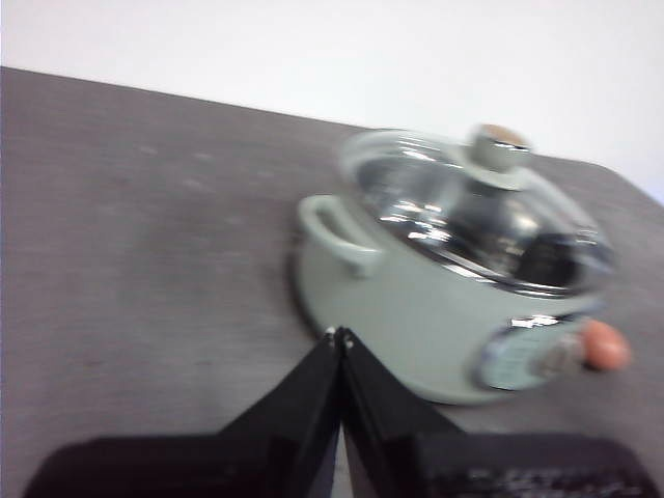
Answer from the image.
Q: Does the end effector need a leftward or rightward shift to align with the pot at x=415, y=312?
(a) left (b) right
A: (b) right
Q: The pot at x=415, y=312: still ahead of the fingertips after they advance 9 cm in the direction they face?
(a) Yes (b) No
A: (a) Yes
